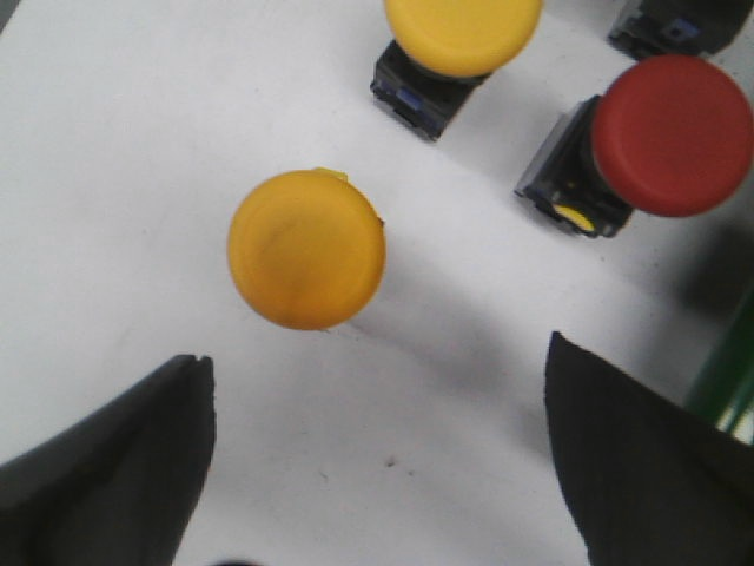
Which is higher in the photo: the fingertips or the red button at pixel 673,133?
In the photo, the red button at pixel 673,133 appears higher than the fingertips.

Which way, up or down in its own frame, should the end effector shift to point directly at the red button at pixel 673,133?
You'd move up.

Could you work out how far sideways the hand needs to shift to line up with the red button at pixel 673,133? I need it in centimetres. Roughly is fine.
From here, 7 centimetres right.

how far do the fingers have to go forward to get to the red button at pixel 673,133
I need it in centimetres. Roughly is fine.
About 4 centimetres along the axis.

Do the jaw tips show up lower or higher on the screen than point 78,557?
In the picture, the jaw tips appear higher than point 78,557.

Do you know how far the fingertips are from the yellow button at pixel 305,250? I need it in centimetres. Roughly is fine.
Around 4 centimetres, I'd say.

